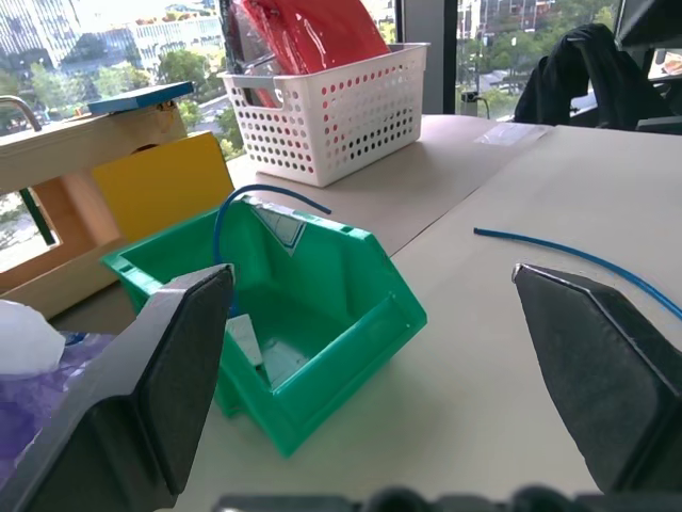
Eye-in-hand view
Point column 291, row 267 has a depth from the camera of 31.9 centimetres.
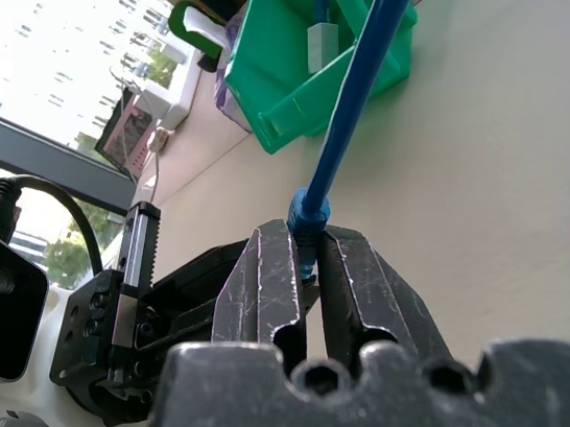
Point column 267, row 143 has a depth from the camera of 30.4 centimetres.
